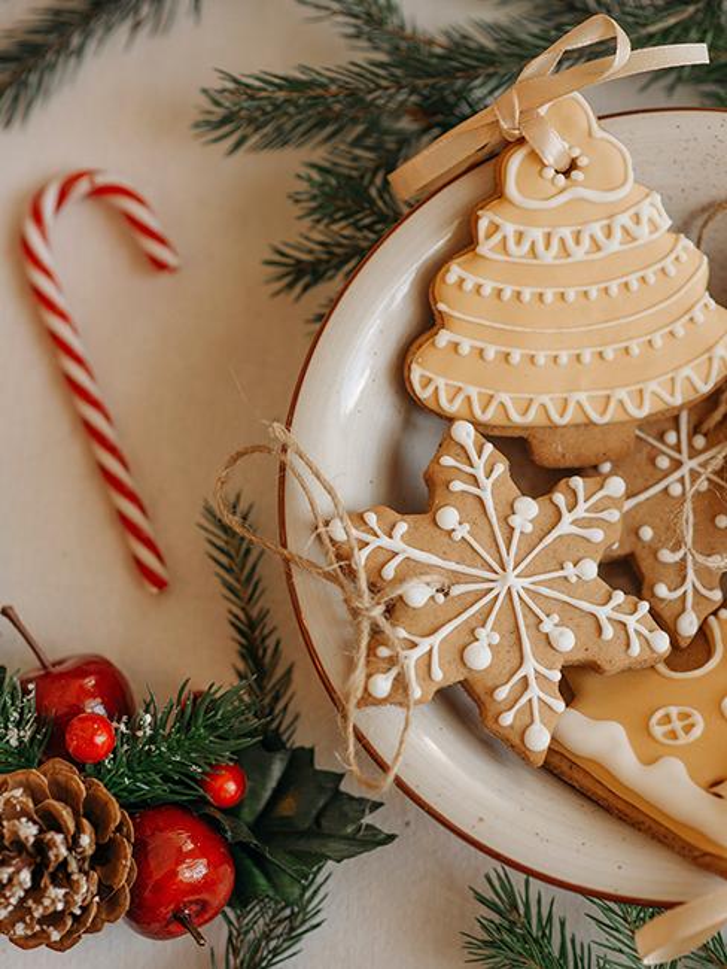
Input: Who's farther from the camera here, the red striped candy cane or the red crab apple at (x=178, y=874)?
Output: the red striped candy cane
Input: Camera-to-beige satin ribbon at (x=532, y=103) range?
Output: 46.4 cm
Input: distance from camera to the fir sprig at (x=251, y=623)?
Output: 52.7 cm
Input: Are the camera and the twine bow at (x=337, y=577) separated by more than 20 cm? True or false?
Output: true
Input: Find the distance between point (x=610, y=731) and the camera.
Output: 46.8 cm
